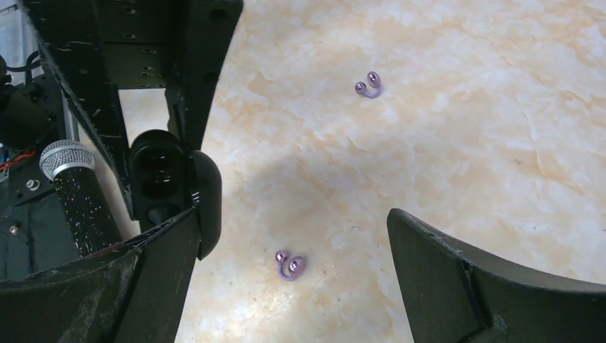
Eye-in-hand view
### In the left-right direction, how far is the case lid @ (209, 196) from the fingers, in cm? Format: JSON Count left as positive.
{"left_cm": 4.5}

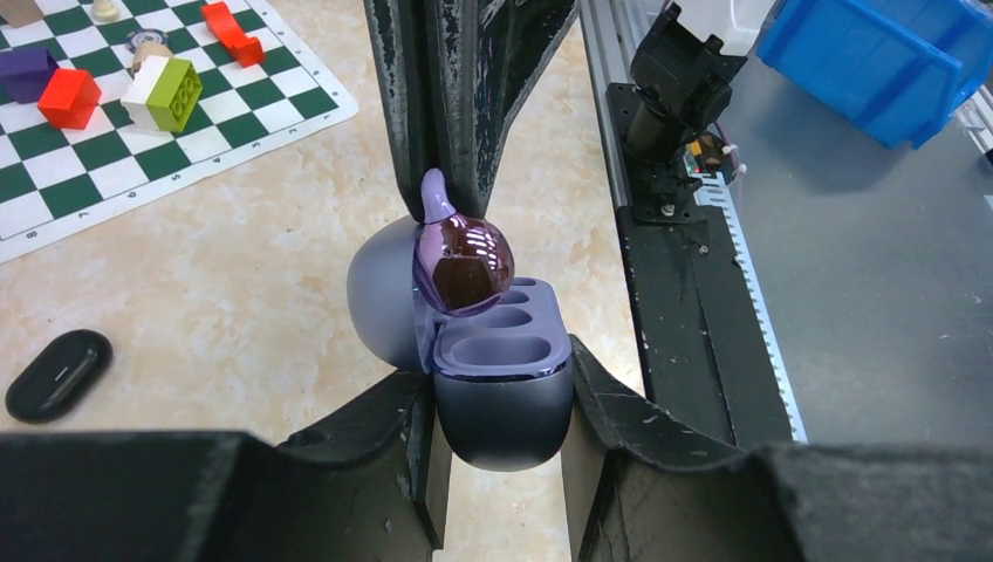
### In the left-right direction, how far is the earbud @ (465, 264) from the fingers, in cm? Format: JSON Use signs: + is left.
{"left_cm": 0.7}

